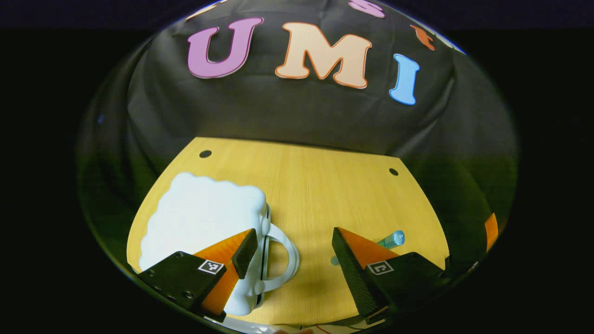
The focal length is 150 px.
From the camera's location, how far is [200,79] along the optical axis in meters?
0.373

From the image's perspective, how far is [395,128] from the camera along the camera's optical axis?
0.533 m

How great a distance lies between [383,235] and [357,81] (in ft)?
1.900

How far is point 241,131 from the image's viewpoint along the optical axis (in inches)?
22.70

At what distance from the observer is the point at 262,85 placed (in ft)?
1.416

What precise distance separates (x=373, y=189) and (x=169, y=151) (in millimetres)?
995

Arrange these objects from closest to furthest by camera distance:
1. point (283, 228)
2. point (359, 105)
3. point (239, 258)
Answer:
point (239, 258)
point (283, 228)
point (359, 105)

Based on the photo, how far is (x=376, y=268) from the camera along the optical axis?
61 millimetres

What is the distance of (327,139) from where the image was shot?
601 millimetres

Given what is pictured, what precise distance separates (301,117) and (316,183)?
0.951ft

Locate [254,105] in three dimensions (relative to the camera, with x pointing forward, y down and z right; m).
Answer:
(0.493, -0.269, -0.161)

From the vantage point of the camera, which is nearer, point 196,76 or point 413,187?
point 196,76

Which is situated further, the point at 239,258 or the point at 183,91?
the point at 183,91

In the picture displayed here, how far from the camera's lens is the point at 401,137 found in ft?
1.828

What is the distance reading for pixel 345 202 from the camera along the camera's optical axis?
41.2 centimetres

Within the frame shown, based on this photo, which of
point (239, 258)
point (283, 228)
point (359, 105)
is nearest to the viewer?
point (239, 258)

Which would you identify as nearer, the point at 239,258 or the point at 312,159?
the point at 239,258

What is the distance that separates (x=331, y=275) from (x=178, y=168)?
23.81 inches

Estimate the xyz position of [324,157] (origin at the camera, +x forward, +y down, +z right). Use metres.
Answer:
(0.582, -0.051, 0.108)

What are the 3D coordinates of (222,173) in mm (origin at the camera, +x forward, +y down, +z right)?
(443, 16, -242)

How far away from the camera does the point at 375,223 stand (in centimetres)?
35.7

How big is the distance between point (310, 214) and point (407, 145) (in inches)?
24.22

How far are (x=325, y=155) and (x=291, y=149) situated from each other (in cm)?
14.3
